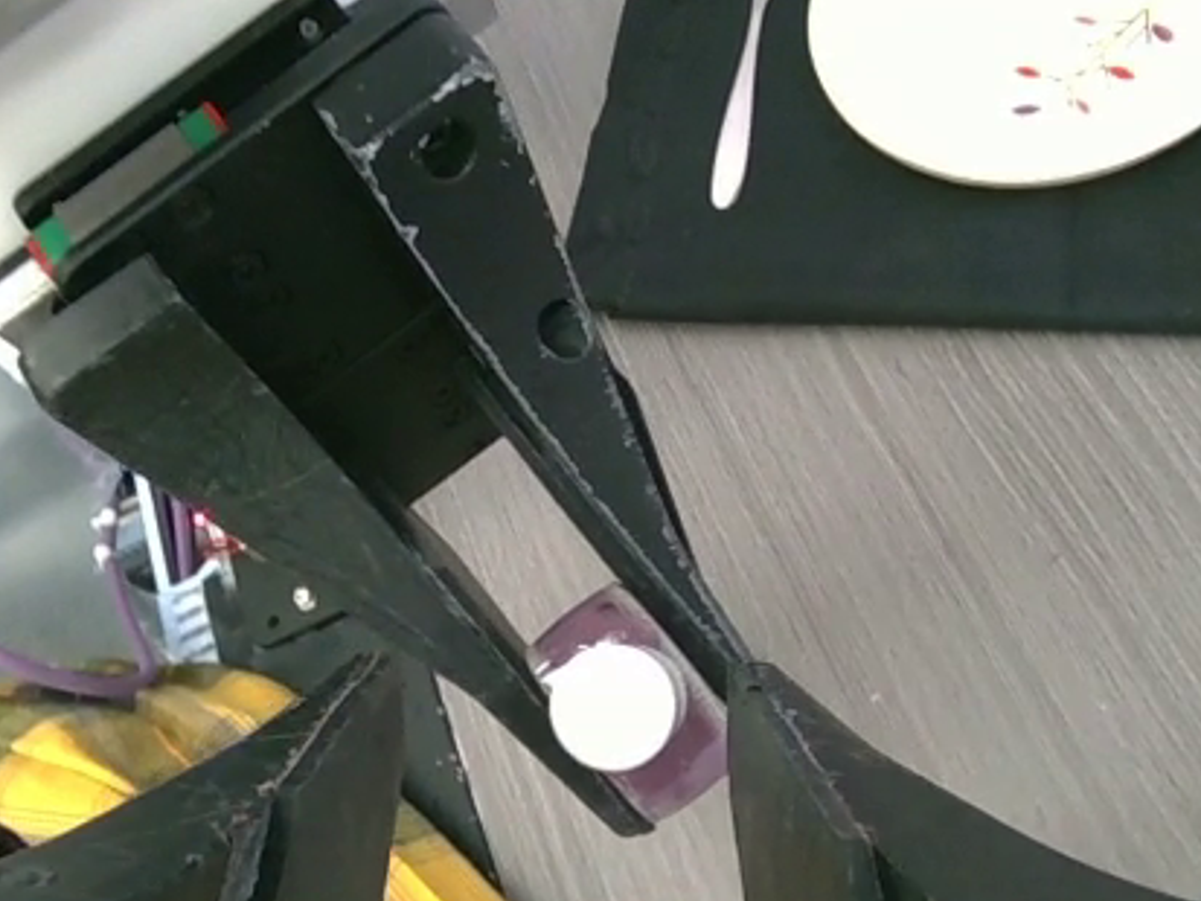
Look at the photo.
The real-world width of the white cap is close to 1.9 centimetres.
